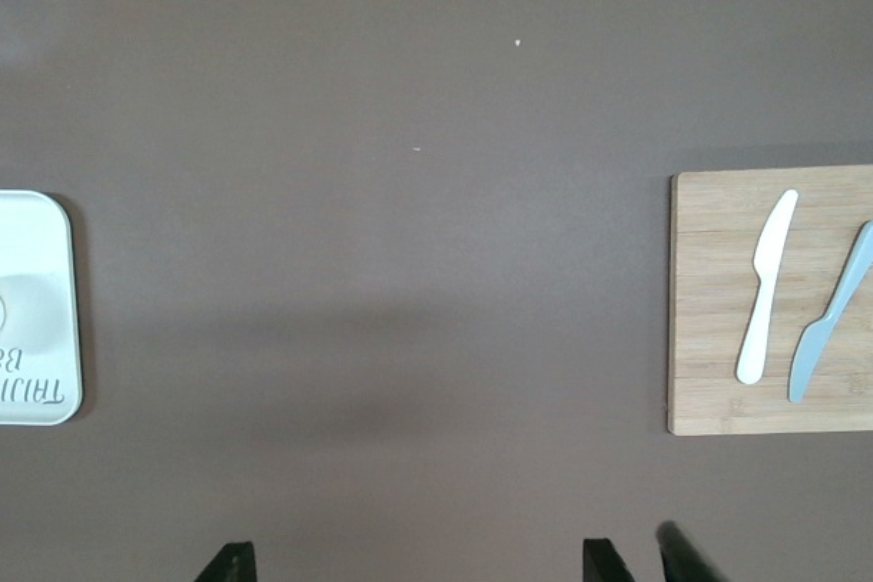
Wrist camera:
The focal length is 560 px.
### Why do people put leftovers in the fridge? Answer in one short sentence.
The cold slows the growth of germs, so the food stays good for longer.

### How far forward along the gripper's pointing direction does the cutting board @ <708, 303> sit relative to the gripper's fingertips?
0.346m

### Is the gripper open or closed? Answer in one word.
Open

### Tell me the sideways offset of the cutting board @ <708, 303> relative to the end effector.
Right by 0.245m

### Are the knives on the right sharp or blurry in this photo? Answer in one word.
Sharp

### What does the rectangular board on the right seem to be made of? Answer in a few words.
Light wood or bamboo

